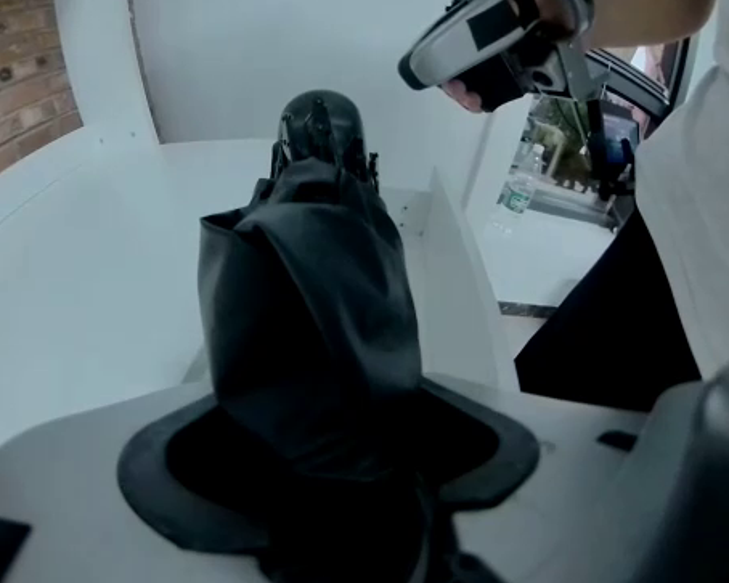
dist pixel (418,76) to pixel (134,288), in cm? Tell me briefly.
Pixel (418,76) and pixel (134,288) are 25.6 cm apart.
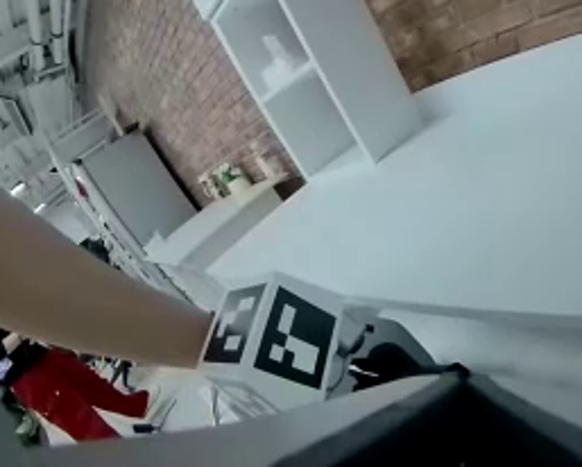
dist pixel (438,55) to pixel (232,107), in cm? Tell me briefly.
Pixel (438,55) and pixel (232,107) are 117.9 cm apart.
